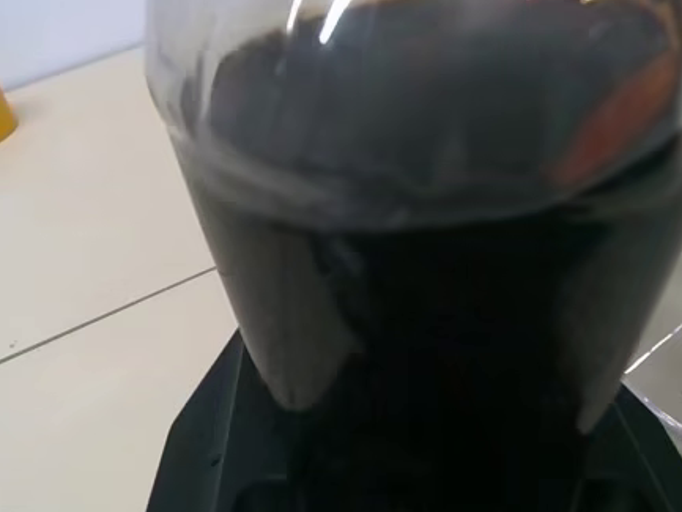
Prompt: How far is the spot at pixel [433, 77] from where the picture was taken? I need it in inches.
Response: 2.7 inches

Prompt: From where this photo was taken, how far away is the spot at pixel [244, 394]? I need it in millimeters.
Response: 72 millimeters

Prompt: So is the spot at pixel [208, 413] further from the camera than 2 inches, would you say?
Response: Yes

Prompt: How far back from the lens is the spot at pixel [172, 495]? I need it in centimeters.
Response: 6.2 centimeters

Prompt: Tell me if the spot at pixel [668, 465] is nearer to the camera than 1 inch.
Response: No

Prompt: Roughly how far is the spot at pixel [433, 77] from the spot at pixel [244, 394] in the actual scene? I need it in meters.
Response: 0.041 meters

